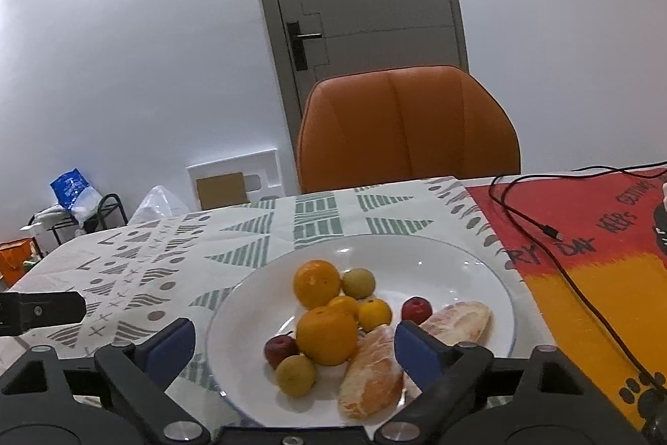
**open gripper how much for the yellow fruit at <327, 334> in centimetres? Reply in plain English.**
From the image, the width of the yellow fruit at <327, 334> is estimated at 4.1 centimetres.

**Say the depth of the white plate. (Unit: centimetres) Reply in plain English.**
The distance between the lens and the white plate is 28.1 centimetres.

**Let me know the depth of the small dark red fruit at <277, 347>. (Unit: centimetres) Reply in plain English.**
The photo places the small dark red fruit at <277, 347> at a depth of 24.7 centimetres.

